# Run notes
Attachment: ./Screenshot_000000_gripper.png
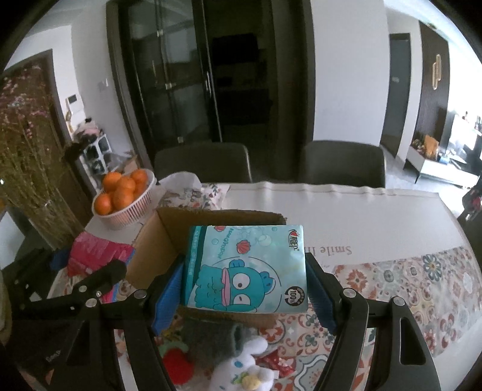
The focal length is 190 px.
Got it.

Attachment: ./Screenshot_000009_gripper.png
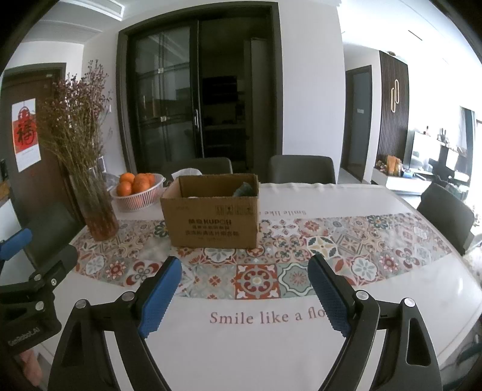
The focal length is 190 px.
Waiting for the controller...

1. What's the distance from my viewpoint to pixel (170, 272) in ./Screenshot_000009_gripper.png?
0.098 m or so.
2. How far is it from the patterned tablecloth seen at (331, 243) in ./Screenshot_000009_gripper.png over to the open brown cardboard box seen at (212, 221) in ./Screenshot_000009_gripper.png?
Looks like 0.329 m.
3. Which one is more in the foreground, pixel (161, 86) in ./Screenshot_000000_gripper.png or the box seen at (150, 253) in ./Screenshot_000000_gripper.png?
It looks like the box seen at (150, 253) in ./Screenshot_000000_gripper.png is nearer.
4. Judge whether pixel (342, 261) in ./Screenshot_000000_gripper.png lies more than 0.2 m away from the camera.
Yep
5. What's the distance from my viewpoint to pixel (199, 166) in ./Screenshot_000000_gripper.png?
Depth: 0.620 m.
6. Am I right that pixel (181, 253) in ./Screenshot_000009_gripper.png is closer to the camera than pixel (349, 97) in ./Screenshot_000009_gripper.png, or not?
Yep
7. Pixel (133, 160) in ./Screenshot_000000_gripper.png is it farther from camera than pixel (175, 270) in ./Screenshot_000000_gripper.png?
Yep
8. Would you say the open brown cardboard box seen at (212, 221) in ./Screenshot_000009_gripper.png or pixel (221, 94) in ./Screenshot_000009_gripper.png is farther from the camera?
Farther: pixel (221, 94) in ./Screenshot_000009_gripper.png
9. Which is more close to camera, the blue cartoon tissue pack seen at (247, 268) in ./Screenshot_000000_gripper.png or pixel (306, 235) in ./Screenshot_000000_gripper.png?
The blue cartoon tissue pack seen at (247, 268) in ./Screenshot_000000_gripper.png.
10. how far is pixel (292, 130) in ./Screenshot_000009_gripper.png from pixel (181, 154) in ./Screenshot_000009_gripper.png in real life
I'd say 1.072 m.
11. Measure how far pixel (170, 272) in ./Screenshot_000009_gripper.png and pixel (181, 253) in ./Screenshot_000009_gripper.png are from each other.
approx 0.392 m
